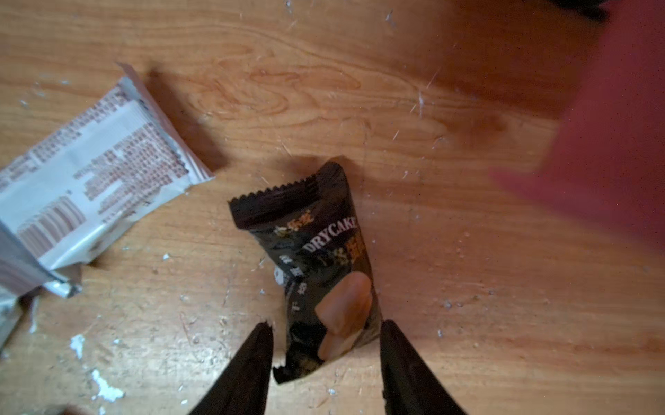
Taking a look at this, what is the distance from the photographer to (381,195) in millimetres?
119

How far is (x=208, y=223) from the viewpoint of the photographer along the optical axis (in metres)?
0.108

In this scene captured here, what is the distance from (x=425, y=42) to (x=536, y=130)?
0.260 feet

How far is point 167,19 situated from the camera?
10.7 centimetres

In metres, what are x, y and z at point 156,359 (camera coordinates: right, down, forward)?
(-0.076, 0.066, 0.104)

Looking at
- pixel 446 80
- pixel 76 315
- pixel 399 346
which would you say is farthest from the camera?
pixel 446 80

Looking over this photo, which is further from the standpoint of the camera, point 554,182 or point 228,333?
point 554,182

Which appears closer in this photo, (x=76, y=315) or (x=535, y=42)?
(x=76, y=315)

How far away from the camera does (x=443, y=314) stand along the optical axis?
12.3 centimetres

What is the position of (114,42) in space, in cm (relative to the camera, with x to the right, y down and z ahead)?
(-9.4, -6.7, 10.4)

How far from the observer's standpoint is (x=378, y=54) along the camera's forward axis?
12.0 cm

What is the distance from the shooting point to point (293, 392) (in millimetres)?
112

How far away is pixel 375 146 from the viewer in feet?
0.392

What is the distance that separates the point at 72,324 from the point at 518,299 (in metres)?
0.218

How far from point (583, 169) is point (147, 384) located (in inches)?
9.88

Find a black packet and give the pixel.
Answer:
[313, 251]

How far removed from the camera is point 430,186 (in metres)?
0.123

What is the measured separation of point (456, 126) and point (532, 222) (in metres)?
0.068
